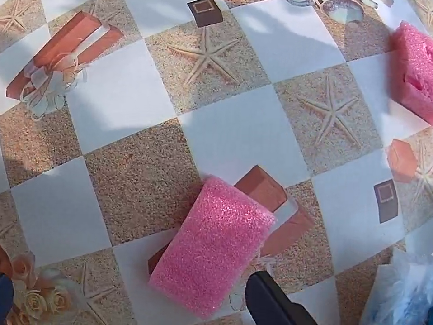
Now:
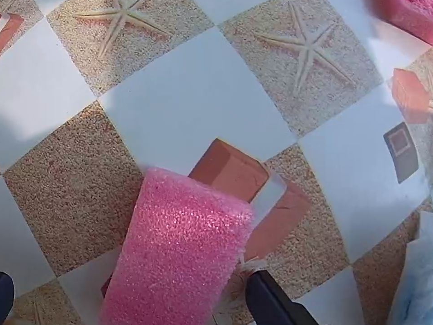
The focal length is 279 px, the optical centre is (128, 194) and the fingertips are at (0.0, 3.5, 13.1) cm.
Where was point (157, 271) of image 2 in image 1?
[203, 247]
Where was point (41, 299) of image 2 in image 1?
[91, 263]
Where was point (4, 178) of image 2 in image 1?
[84, 158]
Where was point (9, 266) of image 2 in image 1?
[67, 232]
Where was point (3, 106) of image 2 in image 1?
[94, 100]
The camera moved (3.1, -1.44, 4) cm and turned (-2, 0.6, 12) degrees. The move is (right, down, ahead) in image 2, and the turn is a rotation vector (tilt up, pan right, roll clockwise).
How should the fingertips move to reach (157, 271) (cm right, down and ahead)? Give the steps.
In image 1: (203, 247)
Lens distortion: small
Corrected for the turn = (203, 247) rotated by (2, -0.6, -12) degrees = (208, 221)
Parallax in x = 208 - 157 = 51 px
Pixels from centre = 208 - 128 = 80 px
Depth = (focal length * move right - pixels from centre * move ahead) / parallax = (279 * 3.1 - 80 * 4) / 51 = (864.9 - 320) / 51 = 544.9 / 51 = 10.7 cm
Right of the camera = (x - centre x) * depth / focal length = (157 - 128) * 10.7 / 279 = 1.1 cm
Down from the camera = (y - centre y) * depth / focal length = (271 - 194) * 10.7 / 279 = 3.0 cm
Offset = (right, down, depth) - fingertips = (1.1, 3.0, 10.7) - (0.0, 3.5, 13.1) = (1.1, -0.5, -2.4) cm
Between the fingers? maybe
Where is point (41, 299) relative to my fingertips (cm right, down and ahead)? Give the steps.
In image 1: (91, 263)
Lens distortion: too large to triangulate
Depth by eye ≈ 14.0 cm
Right of the camera ≈ -4.8 cm
Down from the camera ≈ 5.8 cm
Offset = (right, down, depth) - fingertips = (-4.8, 5.8, 14.0) - (0.0, 3.5, 13.1) = (-4.8, 2.3, 0.9) cm
Between the fingers? no
